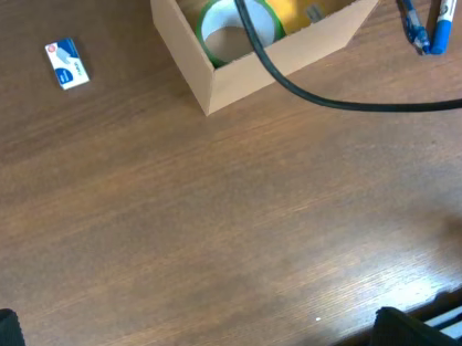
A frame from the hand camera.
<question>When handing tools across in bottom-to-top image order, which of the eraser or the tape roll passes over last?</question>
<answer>the tape roll</answer>
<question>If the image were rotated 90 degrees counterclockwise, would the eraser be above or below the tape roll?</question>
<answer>below</answer>
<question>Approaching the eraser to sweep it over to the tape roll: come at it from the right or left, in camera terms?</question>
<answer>left</answer>
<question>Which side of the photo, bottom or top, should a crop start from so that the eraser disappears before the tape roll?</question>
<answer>bottom</answer>
